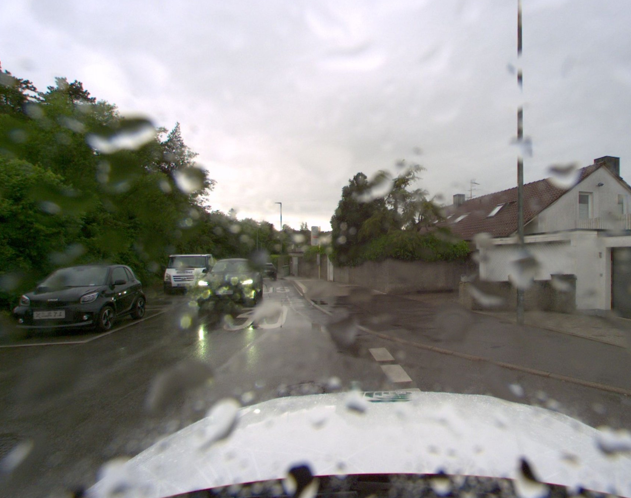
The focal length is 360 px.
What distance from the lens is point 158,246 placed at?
26269 millimetres

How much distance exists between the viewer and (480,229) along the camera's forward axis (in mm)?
18773

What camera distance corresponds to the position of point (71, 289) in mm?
8746

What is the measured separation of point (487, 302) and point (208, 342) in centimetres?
895

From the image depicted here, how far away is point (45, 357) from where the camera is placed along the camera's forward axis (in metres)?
8.43

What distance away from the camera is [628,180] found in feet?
53.1

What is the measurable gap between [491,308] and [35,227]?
44.9 ft

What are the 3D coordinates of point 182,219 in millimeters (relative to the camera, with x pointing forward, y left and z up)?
(22335, 7332, 1666)

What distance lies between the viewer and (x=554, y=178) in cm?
1914

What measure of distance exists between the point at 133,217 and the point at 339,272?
467 inches

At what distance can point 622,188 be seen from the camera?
16.4 meters

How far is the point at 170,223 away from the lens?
72.5 ft

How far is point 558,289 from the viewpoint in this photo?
9973 mm

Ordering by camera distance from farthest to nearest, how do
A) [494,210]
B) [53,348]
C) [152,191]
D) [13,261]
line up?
1. [152,191]
2. [494,210]
3. [13,261]
4. [53,348]

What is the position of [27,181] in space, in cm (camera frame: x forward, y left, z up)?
(1246, 835, 198)

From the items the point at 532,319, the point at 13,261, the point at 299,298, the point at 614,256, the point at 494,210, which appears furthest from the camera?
the point at 494,210

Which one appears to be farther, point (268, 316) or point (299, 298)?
point (299, 298)

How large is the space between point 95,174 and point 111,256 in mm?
7383

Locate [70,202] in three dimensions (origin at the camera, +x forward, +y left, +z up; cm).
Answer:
(1473, 854, 162)

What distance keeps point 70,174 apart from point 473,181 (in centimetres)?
2773

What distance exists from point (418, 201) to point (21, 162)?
13.9 meters

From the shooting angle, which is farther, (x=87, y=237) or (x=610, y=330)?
(x=87, y=237)

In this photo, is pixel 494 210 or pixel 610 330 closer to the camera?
pixel 610 330
